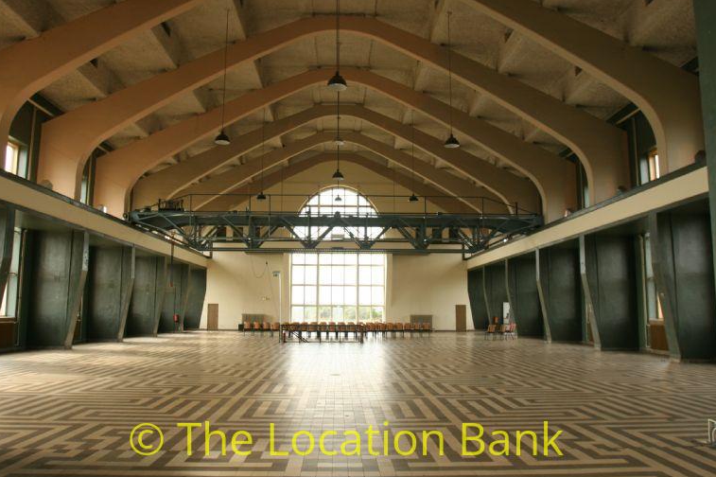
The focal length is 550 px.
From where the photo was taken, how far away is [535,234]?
2355 centimetres

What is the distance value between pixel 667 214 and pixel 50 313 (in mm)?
19194

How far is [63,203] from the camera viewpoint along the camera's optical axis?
16.9 m

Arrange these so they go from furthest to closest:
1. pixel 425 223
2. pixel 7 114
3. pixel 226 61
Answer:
pixel 425 223 > pixel 226 61 > pixel 7 114

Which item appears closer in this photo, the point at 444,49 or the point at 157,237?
the point at 444,49

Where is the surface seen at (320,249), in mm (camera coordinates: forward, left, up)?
(26430, 1819, -522)

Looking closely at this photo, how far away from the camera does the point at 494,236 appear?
2394cm

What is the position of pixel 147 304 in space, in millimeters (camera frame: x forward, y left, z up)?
(26438, 10167, -3167)

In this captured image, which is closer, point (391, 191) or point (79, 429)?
point (79, 429)

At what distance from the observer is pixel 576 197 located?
22.7 meters

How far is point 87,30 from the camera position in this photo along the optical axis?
551 inches

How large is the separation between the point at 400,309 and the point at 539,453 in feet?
94.7

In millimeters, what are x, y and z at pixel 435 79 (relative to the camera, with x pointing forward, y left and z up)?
(21226, -2999, 6125)

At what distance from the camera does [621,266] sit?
64.2 feet

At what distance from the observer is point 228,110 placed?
21.3 meters

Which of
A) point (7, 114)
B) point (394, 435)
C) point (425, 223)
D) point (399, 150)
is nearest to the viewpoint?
point (394, 435)

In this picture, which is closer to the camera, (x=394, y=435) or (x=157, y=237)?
(x=394, y=435)

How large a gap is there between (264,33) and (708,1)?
47.0 feet

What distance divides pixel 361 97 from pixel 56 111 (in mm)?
12805

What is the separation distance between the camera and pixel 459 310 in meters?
34.4

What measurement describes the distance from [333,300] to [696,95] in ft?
79.3

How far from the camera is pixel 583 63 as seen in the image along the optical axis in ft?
48.0

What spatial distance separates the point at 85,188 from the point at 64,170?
10.8 ft
